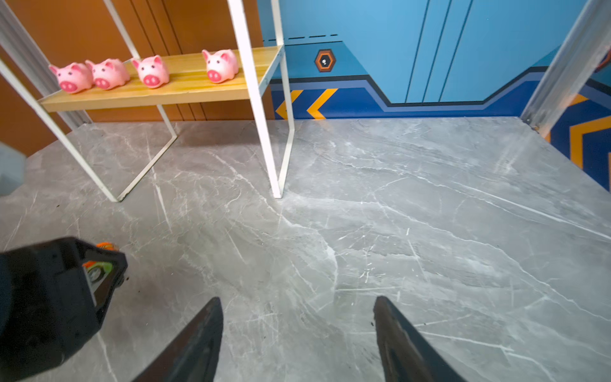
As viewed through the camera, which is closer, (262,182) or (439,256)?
(439,256)

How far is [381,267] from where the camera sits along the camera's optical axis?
0.249 meters

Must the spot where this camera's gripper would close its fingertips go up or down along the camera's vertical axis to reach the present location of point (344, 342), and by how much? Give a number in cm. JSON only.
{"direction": "down", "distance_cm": 8.9}

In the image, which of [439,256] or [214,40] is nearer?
[439,256]

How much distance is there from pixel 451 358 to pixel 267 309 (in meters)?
0.172

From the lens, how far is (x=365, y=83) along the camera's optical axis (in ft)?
1.618

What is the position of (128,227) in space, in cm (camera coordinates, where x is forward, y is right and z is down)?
(32.8, -25.9, 6.2)

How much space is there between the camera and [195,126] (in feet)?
1.806

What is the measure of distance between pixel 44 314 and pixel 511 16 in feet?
2.249

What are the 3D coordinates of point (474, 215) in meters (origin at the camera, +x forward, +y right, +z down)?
(0.288, 0.238, 0.039)

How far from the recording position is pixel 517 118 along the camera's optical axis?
44.3 centimetres

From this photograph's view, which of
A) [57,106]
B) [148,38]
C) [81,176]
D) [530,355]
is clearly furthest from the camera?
[148,38]

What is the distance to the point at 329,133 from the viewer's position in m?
0.468

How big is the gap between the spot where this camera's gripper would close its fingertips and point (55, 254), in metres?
0.146

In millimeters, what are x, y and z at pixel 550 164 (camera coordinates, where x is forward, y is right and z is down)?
(342, 403, -30)

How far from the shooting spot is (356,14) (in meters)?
0.417

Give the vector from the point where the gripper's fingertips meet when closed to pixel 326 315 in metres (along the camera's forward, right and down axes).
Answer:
(0.125, 0.030, 0.075)

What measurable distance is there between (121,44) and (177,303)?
23.53 inches

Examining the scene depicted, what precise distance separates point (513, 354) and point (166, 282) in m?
0.355

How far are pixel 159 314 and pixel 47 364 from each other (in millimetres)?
126

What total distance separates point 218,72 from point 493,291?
365mm

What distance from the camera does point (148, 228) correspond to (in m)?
0.323

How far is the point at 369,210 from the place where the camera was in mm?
309

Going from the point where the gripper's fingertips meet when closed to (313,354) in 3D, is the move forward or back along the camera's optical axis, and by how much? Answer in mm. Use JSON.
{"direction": "forward", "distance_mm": 104}

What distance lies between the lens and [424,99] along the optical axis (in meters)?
0.495

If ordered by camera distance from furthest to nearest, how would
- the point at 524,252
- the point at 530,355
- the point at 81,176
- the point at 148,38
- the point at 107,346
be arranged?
the point at 148,38 → the point at 81,176 → the point at 524,252 → the point at 107,346 → the point at 530,355

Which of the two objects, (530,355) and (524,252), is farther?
(524,252)
